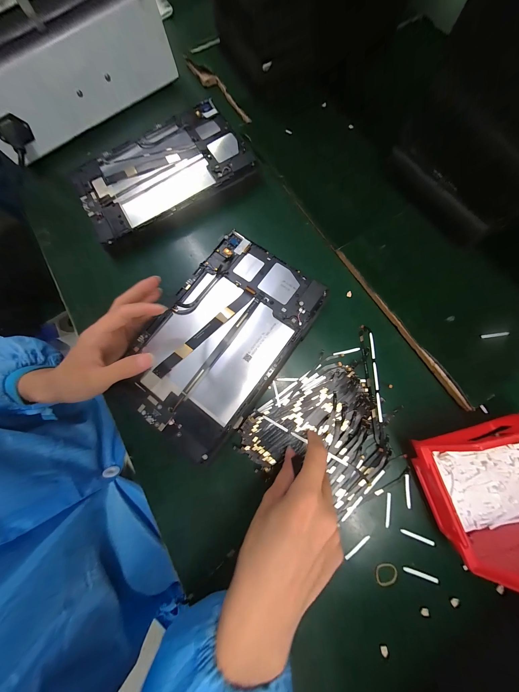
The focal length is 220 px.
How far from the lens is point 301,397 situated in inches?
10.26

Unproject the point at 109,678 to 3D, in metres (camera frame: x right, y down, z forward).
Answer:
(-0.151, 0.334, 0.226)

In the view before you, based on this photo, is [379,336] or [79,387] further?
[379,336]

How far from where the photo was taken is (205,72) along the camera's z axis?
15.00 inches

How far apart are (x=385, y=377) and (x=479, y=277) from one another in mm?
170

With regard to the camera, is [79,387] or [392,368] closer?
[79,387]

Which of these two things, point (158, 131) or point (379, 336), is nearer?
point (379, 336)

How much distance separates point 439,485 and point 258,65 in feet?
1.852

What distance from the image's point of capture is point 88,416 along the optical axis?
341 mm

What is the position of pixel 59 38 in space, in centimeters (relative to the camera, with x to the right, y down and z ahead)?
(-26.2, -40.3, 29.5)

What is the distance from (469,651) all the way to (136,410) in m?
0.369

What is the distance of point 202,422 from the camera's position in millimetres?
236

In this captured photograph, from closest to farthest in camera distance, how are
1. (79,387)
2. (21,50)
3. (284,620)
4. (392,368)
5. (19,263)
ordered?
(284,620) → (79,387) → (392,368) → (21,50) → (19,263)

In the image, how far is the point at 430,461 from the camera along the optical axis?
210 mm

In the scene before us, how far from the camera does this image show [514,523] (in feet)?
0.697

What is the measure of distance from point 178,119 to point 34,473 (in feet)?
1.657

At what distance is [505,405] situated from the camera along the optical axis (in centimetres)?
24.1

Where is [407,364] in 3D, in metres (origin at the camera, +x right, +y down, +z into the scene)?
(0.173, 0.022, 0.264)

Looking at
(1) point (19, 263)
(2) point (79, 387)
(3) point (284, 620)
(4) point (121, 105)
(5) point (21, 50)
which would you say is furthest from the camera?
(1) point (19, 263)

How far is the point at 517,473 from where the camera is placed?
0.738 feet

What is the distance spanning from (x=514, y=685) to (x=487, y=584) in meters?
0.064

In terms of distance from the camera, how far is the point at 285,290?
26.7 centimetres

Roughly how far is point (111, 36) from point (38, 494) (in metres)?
0.591
